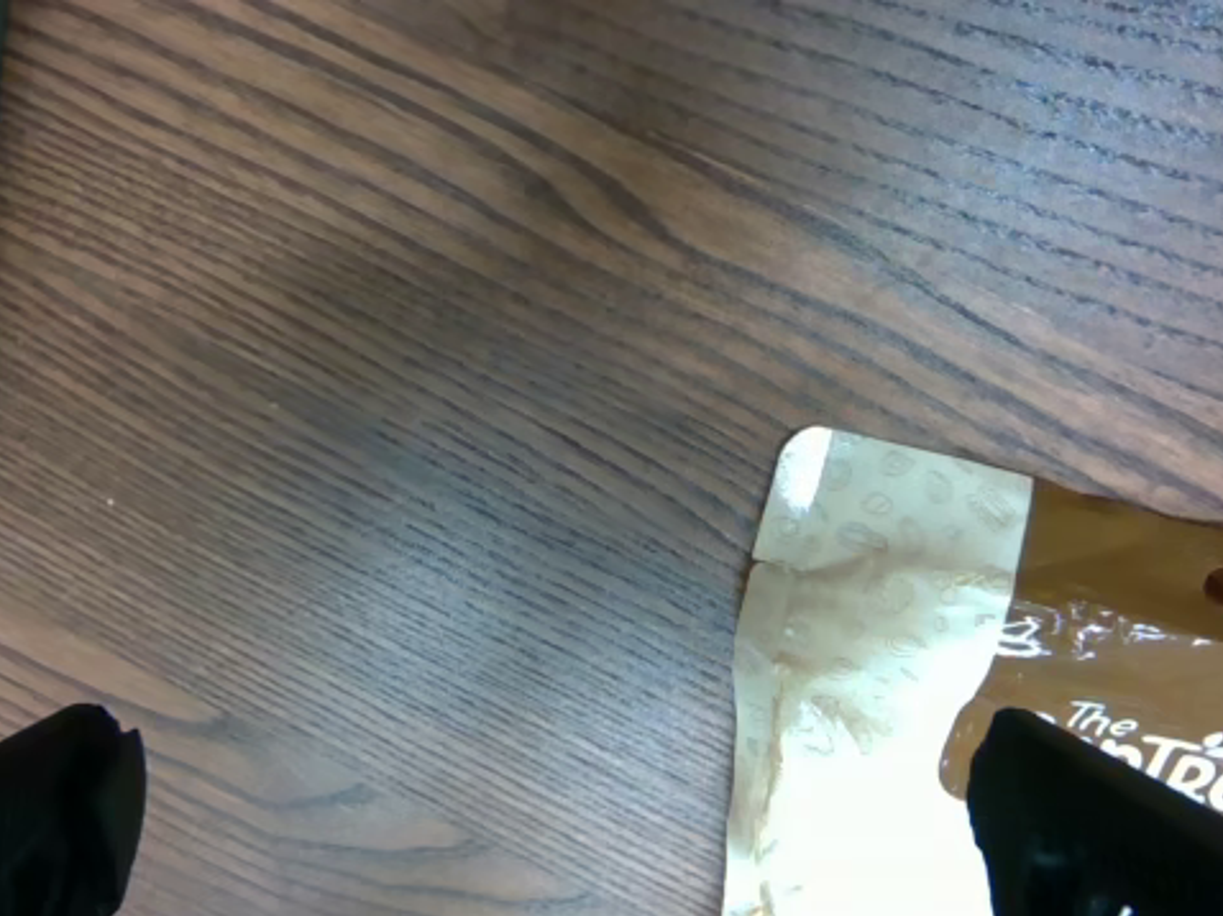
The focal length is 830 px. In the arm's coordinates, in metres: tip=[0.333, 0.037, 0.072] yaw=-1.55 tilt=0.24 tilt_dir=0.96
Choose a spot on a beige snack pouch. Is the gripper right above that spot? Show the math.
Beige snack pouch: pixel (965, 589)
Spot straight below the gripper: (600, 505)
Gap right in the picture ≈ 0.071 m
Gap up in the picture ≈ -0.009 m
Picture right, in the arm's axes = (cos(yaw), sin(yaw)) = (cos(-1.55), sin(-1.55)) = (0.021, -1.000)
Picture up, in the arm's axes = (-sin(yaw), cos(yaw)) = (1.000, 0.021)
Move = gap right × picture right + gap up × picture up = 0.071 × (0.021, -1.000) + (-0.009) × (1.000, 0.021) = (-0.008, -0.071) m
New position = tip + move = (0.333, 0.037) + (-0.008, -0.071) = (0.325, -0.034) m
Length of the move = √((-0.008)² + (-0.071)²) = 0.071 m
Lined up (within 0.02 m)? 0.071 ≥ 0.02, so no
